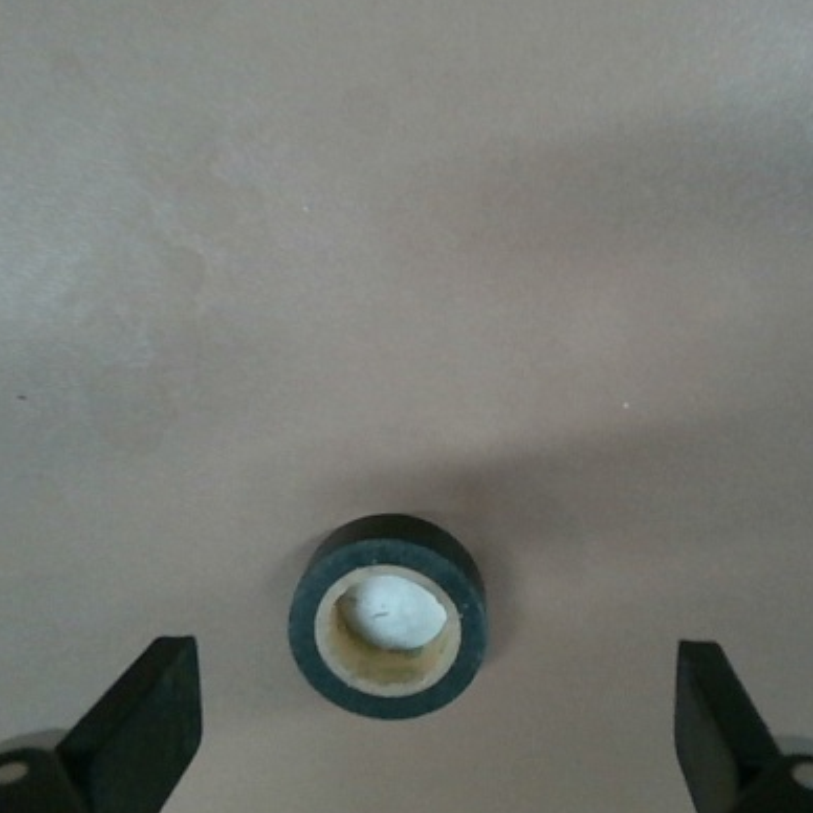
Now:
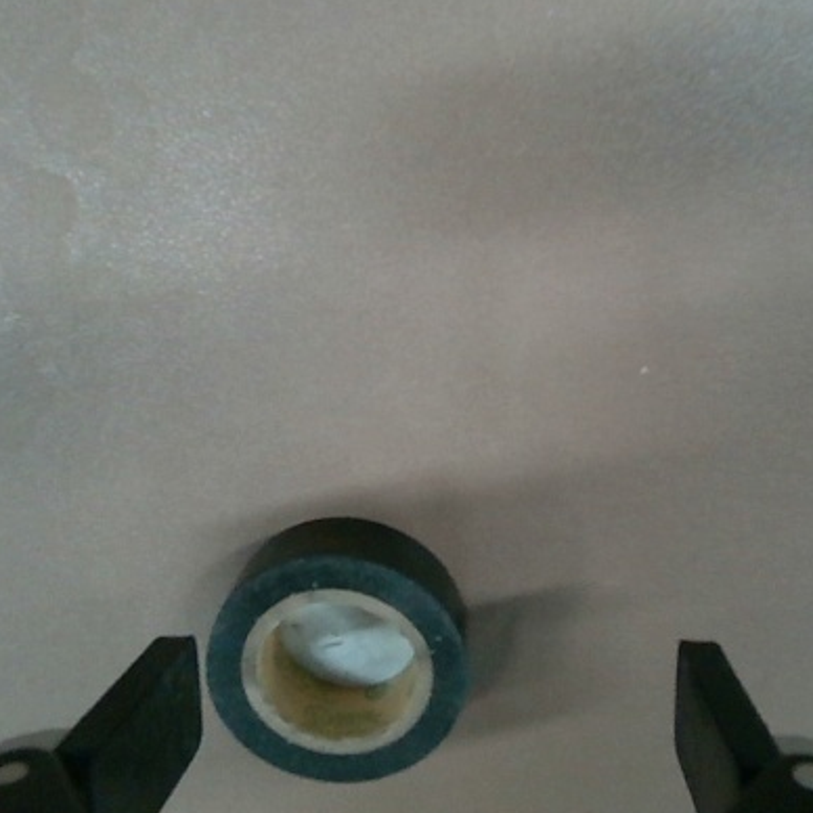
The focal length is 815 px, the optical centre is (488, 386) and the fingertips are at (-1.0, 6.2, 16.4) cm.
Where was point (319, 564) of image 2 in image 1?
[378, 545]
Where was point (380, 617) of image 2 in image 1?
[422, 587]
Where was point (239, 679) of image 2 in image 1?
[313, 634]
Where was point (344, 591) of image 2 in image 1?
[396, 567]
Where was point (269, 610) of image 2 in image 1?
[338, 580]
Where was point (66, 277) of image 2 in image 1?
[193, 326]
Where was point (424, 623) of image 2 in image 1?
[455, 593]
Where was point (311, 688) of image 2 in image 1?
[364, 646]
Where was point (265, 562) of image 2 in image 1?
[335, 544]
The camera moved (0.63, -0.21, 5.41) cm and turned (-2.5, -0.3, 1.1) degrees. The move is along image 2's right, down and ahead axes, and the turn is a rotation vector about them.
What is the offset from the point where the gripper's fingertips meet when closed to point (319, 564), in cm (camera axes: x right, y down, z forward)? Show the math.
Same point in image 1: (378, 545)
Lens distortion: small
Without the rotation = (378, 545) rotated by (2.5, 0.3, -1.1) degrees = (386, 510)
Parallax in x = 386 − 319 = 67 px
Pixels from centre = 386 − 488 = -102 px
Depth = (focal length × move right − pixels from centre × move ahead) / parallax = (815 × 0.63 − (-102) × 5.41) / 67 = (513.45 − (-551.82)) / 67 = 1065.27 / 67 = 15.9 cm
Right of the camera = (x − centre x) × depth / focal length = (319 − 488) × 15.9 / 815 = -3.3 cm
Down from the camera = (y − centre y) × depth / focal length = (564 − 386) × 15.9 / 815 = 3.5 cm
From the fingertips = (right, down, depth) − fingertips = (-3.3, 3.5, 15.9) − (-1.0, 6.2, 16.4) = (-2.3, -2.7, -0.5) cm
Between the fingers? no
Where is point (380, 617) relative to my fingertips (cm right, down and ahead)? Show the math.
Same point in image 1: (422, 587)
Lens distortion: small
Without the rotation = (422, 587) rotated by (2.5, 0.3, -1.1) degrees = (430, 551)
Parallax in y = 551 − 617 = -66 px
Pixels from centre = 551 − 386 = 165 px
Depth = (focal length × move down − pixels from centre × move ahead) / parallax = (815 × (-0.21) − 165 × 5.41) / (-66) = (-171.15 − 892.65) / (-66) = -1063.8 / (-66) = 16.1 cm
Right of the camera = (x − centre x) × depth / focal length = (380 − 488) × 16.1 / 815 = -2.1 cm
Down from the camera = (y − centre y) × depth / focal length = (617 − 386) × 16.1 / 815 = 4.6 cm
From the fingertips = (right, down, depth) − fingertips = (-2.1, 4.6, 16.1) − (-1.0, 6.2, 16.4) = (-1.1, -1.6, -0.3) cm
Between the fingers? maybe
